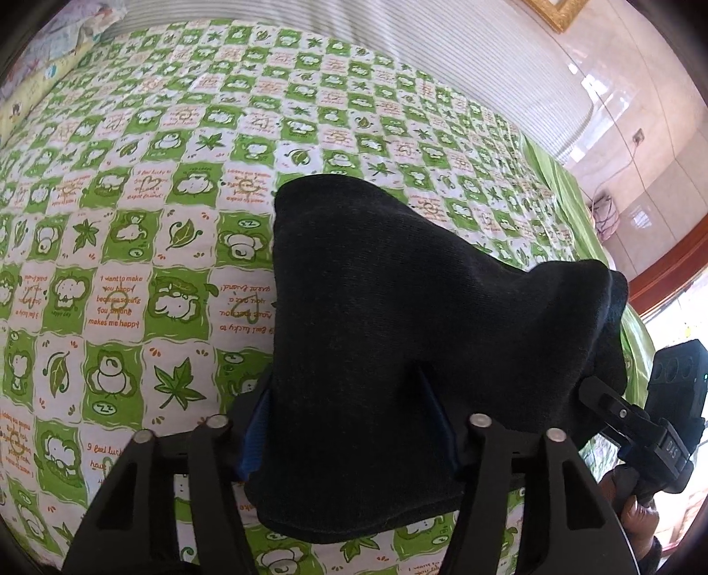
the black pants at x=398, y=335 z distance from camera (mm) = 104
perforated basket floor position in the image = not in view
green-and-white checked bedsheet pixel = x=133, y=266
